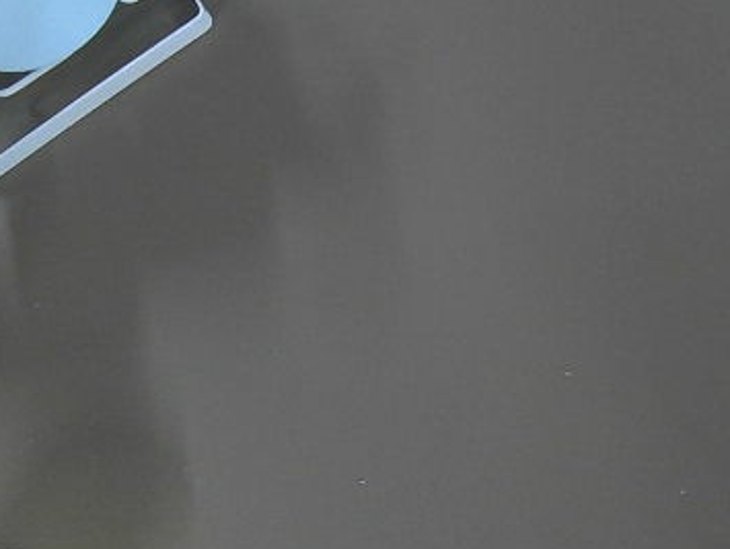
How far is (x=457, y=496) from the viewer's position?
40.4 centimetres

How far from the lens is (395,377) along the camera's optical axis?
1.362ft

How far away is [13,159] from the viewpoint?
44.9 centimetres

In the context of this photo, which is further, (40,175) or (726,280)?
(40,175)

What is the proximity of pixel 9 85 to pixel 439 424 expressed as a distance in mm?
249

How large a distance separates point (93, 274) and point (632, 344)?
0.240m

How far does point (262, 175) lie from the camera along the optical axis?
0.436 meters

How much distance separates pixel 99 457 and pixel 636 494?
232mm

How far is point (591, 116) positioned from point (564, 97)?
0.015 m

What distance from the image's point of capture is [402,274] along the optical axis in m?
0.421

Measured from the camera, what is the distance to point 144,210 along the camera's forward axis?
441mm

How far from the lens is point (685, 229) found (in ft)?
1.331

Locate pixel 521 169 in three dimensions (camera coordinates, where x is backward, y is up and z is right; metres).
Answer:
(-0.420, 0.046, 0.069)

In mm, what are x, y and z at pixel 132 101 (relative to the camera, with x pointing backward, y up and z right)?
(-450, 79, -105)

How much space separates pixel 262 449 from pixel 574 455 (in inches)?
5.29

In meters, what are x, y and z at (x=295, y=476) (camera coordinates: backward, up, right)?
(-0.415, -0.087, -0.030)

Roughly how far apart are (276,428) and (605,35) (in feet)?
0.745

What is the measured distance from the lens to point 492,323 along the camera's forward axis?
0.412 meters

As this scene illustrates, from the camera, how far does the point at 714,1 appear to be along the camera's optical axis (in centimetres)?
41.8

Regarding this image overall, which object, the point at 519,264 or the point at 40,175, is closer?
the point at 519,264
